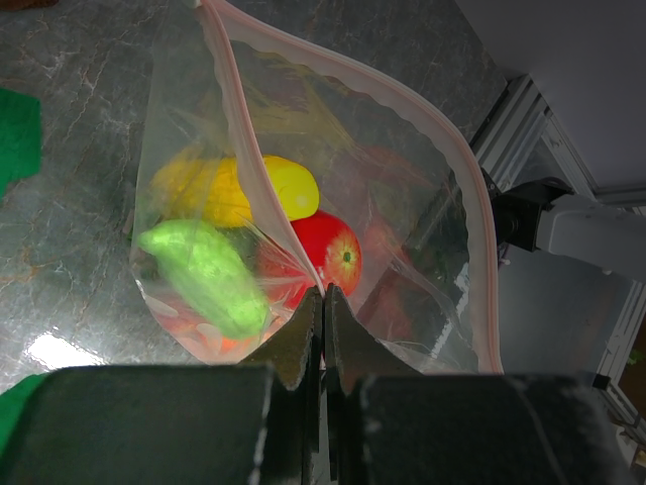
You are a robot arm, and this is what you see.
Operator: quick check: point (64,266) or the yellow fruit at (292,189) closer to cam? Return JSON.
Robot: {"answer": "yellow fruit at (292,189)"}
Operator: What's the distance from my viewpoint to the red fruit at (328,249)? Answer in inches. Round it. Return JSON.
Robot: {"answer_in": 11}
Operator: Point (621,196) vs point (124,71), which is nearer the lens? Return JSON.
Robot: {"answer": "point (124,71)"}
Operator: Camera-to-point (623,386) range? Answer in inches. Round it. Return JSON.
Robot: {"answer_in": 32}
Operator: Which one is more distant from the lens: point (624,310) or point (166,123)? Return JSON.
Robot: {"answer": "point (624,310)"}
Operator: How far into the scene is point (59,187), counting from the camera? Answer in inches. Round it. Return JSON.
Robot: {"answer_in": 14}
